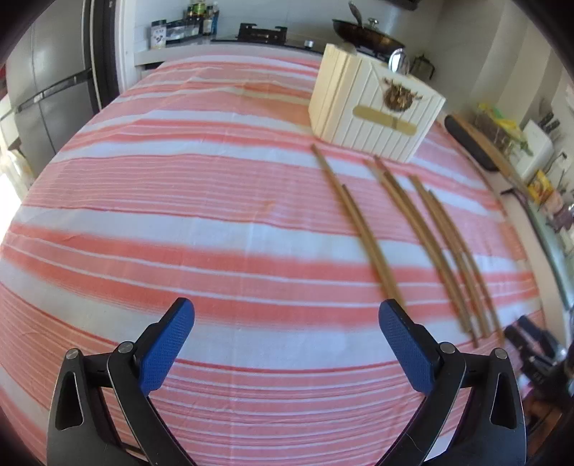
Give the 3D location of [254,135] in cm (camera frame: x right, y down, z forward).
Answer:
(-3.7, -12.3, 24.8)

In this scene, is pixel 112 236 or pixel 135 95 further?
pixel 135 95

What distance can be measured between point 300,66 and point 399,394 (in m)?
0.69

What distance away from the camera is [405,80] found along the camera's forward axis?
18.1cm

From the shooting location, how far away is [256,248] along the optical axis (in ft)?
0.54

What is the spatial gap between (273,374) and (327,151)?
0.797 ft

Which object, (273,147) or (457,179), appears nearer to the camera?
(273,147)

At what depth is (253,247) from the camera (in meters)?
0.16

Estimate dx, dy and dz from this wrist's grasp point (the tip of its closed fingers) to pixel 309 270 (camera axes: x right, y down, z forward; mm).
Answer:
(18, -10, 31)

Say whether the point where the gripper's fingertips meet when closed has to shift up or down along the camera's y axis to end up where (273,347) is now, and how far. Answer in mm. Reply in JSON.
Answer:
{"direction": "down", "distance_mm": 34}

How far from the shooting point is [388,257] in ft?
0.60

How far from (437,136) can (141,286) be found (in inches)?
25.85

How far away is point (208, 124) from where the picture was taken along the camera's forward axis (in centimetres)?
24.8

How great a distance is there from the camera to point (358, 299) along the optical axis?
0.15 metres

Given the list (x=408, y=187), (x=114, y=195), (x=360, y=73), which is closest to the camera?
(x=114, y=195)

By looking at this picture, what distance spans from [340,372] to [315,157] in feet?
0.71

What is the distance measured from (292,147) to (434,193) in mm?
214

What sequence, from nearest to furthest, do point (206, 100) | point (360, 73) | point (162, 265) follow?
point (162, 265)
point (360, 73)
point (206, 100)

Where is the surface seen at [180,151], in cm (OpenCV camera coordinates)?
(-11.6, -9.5, 21.2)

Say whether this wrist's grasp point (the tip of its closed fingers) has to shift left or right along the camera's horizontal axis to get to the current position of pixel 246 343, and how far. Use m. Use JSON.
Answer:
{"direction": "left", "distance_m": 0.024}

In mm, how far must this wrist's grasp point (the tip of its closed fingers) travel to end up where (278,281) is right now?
23

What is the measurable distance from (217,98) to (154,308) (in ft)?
1.08

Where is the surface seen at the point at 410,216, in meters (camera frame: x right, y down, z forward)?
(0.140, -0.023, 0.219)

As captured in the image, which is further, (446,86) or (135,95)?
(446,86)

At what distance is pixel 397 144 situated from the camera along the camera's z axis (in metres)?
0.26

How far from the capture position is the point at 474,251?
21.9cm

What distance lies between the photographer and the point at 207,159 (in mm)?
210
